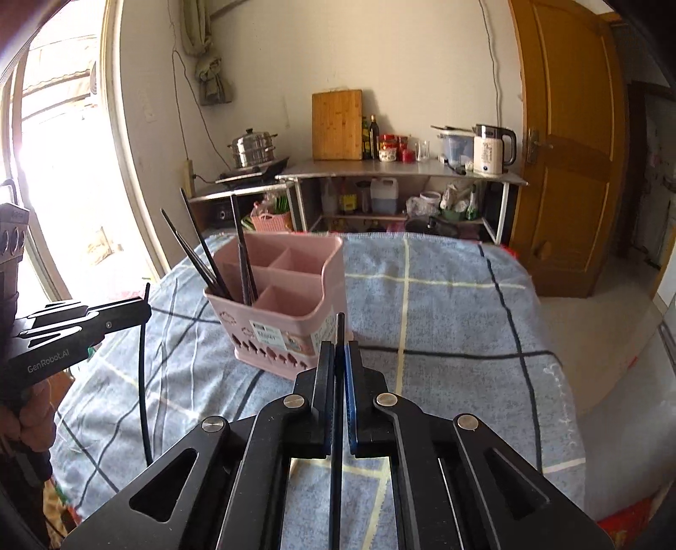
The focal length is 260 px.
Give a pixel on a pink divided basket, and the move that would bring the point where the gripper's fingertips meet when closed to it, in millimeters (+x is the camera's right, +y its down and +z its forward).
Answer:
(270,325), offset (-64, 4, 114)

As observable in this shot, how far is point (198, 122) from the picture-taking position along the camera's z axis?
4.107 feet

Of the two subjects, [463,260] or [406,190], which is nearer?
[463,260]

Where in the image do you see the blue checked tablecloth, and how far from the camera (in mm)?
(443,304), 364 mm

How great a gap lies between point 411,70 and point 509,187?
843mm

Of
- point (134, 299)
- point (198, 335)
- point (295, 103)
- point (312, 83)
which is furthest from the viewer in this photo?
point (295, 103)

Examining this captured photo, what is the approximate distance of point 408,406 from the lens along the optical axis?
2.87 inches

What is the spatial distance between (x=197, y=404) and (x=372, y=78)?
64.20 inches

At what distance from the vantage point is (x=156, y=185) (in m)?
1.104

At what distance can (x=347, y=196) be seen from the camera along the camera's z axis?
4.829ft

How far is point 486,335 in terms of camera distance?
0.303 meters

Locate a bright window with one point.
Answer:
(55,169)

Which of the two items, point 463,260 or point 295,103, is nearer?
point 463,260

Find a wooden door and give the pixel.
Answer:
[565, 147]

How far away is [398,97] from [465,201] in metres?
0.717

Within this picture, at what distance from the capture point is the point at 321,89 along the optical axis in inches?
48.88

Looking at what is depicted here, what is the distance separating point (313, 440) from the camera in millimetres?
64

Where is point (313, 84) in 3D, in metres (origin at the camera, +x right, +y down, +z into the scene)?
(-0.138, -1.201, 1.226)

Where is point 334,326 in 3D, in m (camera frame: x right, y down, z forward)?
(-0.002, 0.046, 0.276)

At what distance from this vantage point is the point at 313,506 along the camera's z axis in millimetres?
168

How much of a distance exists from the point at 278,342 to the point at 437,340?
0.196 m
